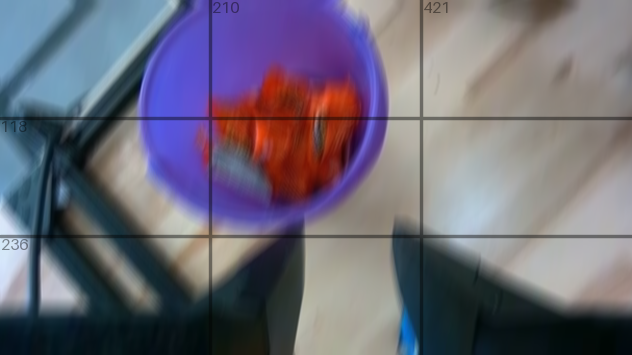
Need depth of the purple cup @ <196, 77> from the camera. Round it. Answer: 24 centimetres
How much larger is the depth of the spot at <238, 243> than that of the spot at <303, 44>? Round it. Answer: 6 centimetres
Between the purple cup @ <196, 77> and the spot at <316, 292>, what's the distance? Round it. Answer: 20 centimetres
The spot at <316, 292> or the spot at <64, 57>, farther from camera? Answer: the spot at <64, 57>
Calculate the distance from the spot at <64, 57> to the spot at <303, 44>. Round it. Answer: 164 centimetres
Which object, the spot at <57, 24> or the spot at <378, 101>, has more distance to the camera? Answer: the spot at <57, 24>
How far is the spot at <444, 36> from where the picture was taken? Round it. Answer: 29 centimetres
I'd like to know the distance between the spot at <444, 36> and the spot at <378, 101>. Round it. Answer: 16 centimetres
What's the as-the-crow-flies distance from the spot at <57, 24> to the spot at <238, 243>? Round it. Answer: 171 centimetres
